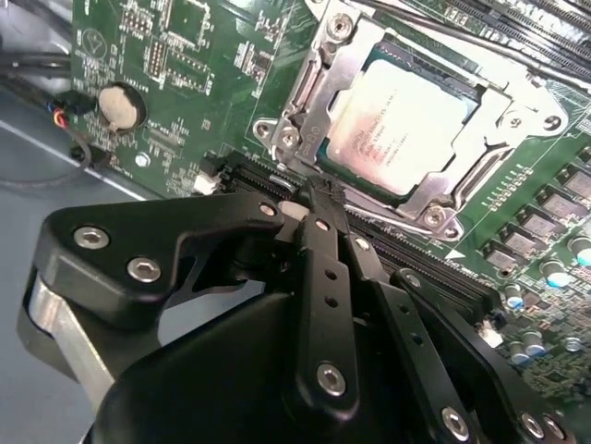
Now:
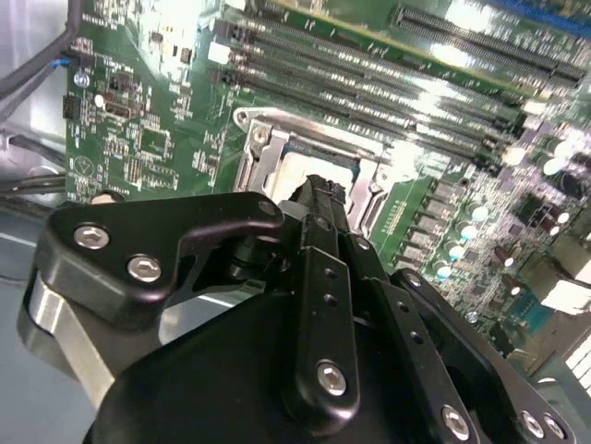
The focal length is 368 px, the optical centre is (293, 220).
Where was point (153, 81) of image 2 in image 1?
out of view
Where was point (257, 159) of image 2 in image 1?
[327, 65]
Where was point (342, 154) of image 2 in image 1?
[457, 77]
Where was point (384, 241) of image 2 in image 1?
[481, 219]
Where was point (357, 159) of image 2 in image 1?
[481, 88]
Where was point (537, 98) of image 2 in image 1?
out of view
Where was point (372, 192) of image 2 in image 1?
[488, 145]
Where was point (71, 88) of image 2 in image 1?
out of view
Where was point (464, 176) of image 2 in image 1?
out of view
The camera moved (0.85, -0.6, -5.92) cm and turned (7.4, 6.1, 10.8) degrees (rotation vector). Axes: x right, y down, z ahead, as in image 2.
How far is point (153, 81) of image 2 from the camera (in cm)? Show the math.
In image 1: out of view, so can't triangulate
Estimated depth ~ 19.1 cm
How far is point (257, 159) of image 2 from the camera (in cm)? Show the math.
In image 1: (327, 65)
Lens distortion: small
Without the rotation = (327, 65) rotated by (-7.4, -6.1, -10.8) degrees = (263, 118)
Shift in y = 118 - 159 = -41 px
Pixels from centre = 118 - 220 = -102 px
Depth = (focal length * move down - pixels from centre * move ahead) / shift = (368 * (-0.6) - (-102) * (-5.92)) / (-41) = (-220.8 - 603.84) / (-41) = -824.64 / (-41) = 20.1 cm
